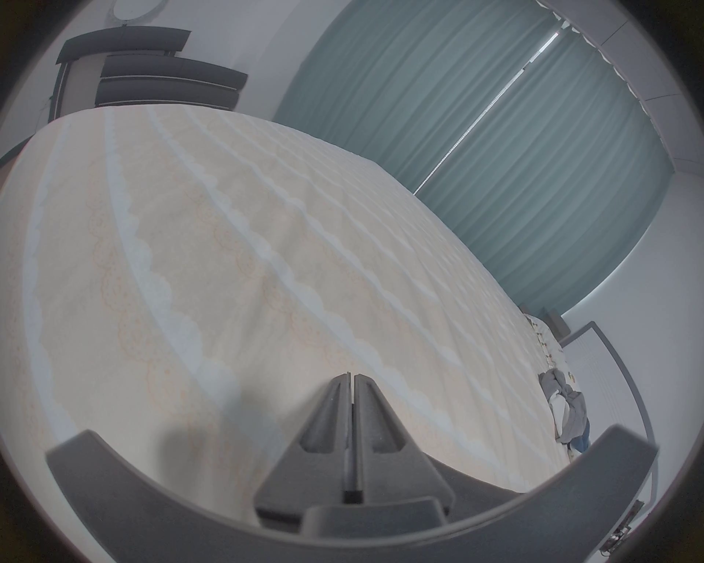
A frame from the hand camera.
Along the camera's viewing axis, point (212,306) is 8.6 cm out.
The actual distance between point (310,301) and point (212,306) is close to 6.2 cm.
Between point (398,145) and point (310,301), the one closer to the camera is point (310,301).
